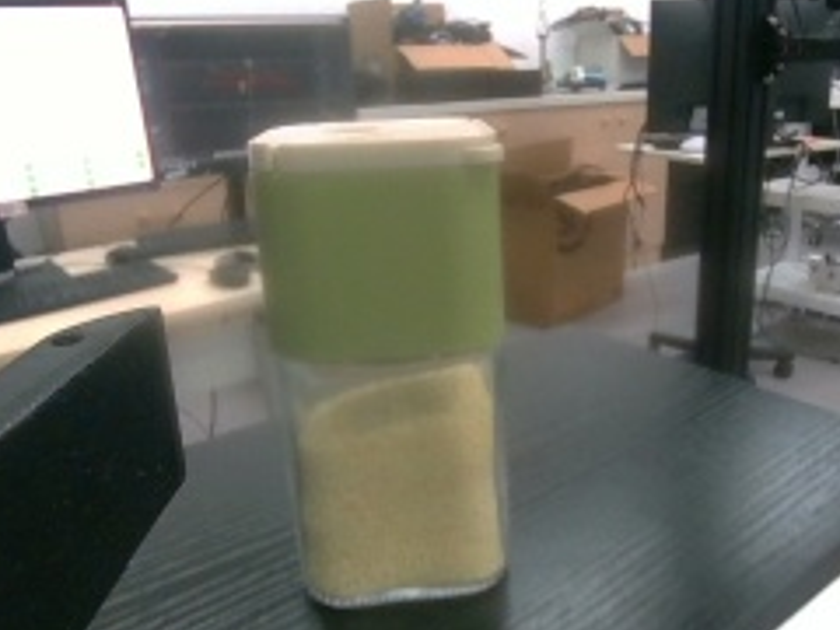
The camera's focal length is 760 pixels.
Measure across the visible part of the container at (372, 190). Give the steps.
Real size ≈ 5.6 cm
Opposite edges: (273, 370), (496, 353)
Apparent size = √((496 - 273)² + (370 - 353)²) = 224 px
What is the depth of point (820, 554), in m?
0.224
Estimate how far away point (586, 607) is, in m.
0.207
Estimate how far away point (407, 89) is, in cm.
275.7
